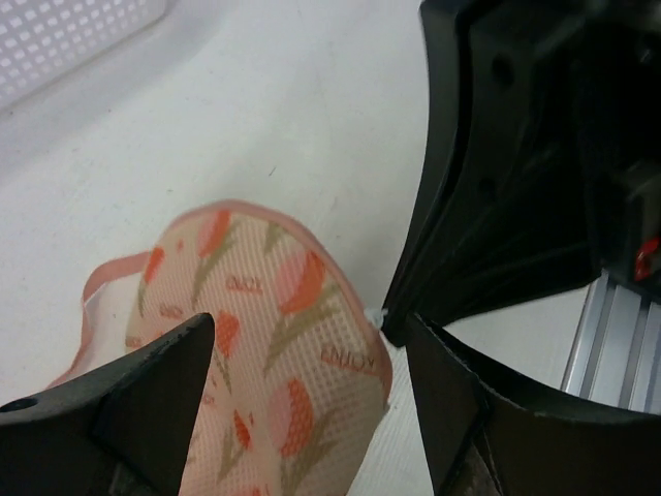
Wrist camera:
### Please estimate how far point (368, 225) lies from point (27, 157). (in millimetres) A rough figure will do. Tell me briefly.
Just about 271 mm.

### Point (72, 459) or point (523, 326): which one is nearer the camera? Tell me briefly.
Point (72, 459) is closer.

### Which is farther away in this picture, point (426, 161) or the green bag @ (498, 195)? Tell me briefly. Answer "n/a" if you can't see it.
n/a

### The laundry bag @ (269, 331) — depth? (in millimetres) A rough figure will do. Tell me briefly. Answer "n/a" if you can't see it.
Approximately 171 mm.

